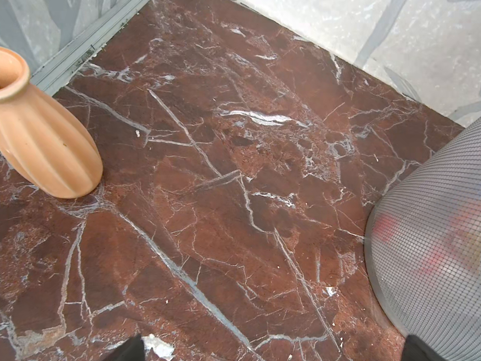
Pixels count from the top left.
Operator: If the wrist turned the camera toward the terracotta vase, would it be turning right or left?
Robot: left
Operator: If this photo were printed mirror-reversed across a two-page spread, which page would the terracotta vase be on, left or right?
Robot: right
